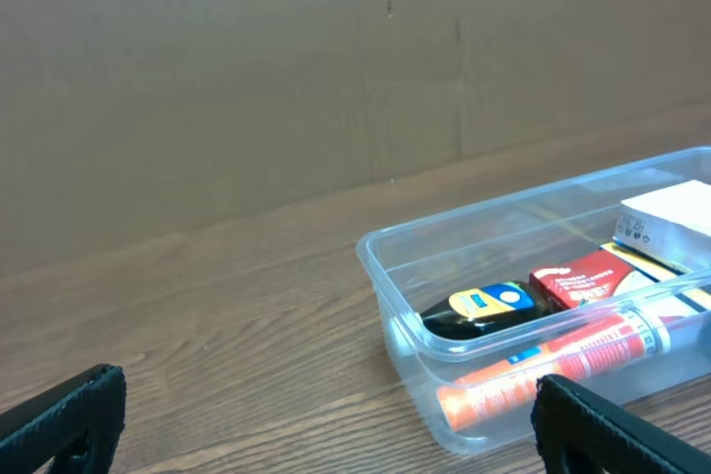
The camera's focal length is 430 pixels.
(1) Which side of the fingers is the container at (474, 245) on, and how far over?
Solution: Should be 11.4 cm right.
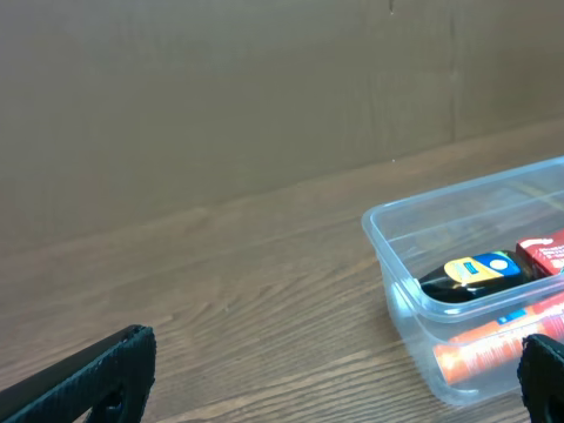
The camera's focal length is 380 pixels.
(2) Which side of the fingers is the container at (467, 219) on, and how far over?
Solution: Should be 11.4 cm right.
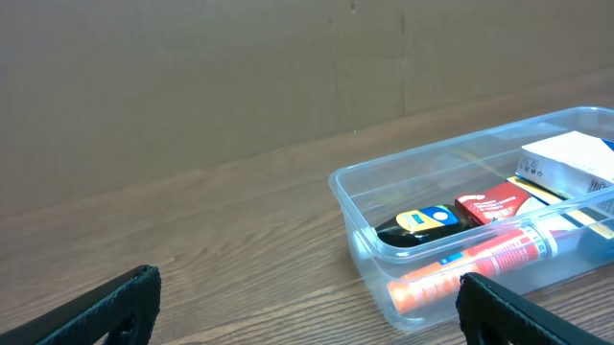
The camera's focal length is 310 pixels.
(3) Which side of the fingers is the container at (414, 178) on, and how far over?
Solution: Should be 11.4 cm right.
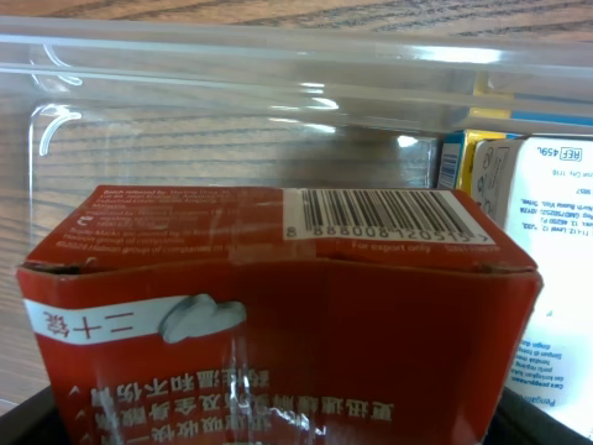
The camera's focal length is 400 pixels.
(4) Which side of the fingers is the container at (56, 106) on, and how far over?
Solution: Should be 11.2 cm left.
